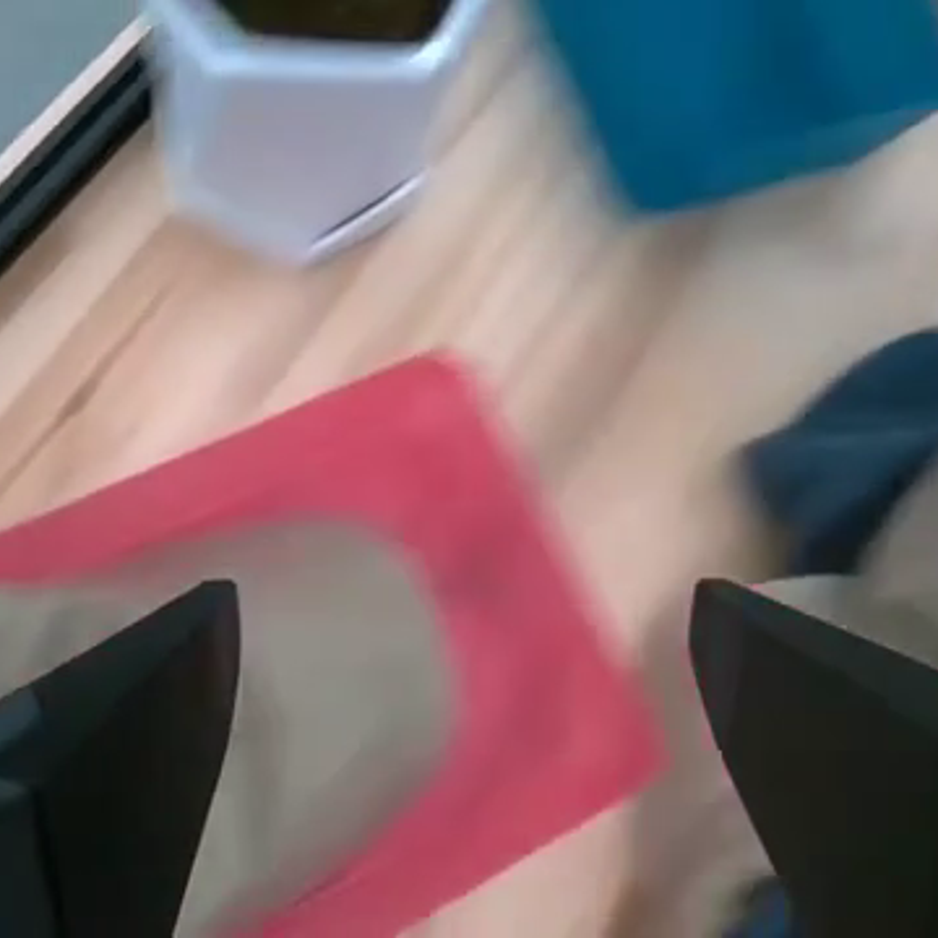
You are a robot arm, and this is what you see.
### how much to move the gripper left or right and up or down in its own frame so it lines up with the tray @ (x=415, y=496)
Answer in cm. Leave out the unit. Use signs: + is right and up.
(-0.2, -8.7)

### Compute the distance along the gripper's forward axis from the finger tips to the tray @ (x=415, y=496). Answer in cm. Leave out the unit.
26.9

